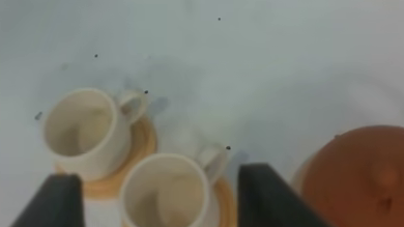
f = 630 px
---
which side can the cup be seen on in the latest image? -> left
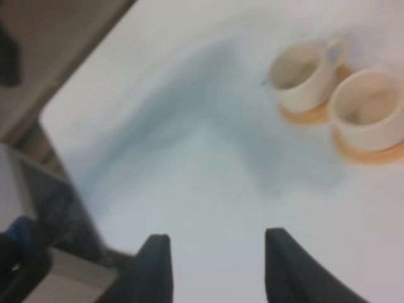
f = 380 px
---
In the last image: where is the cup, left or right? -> right
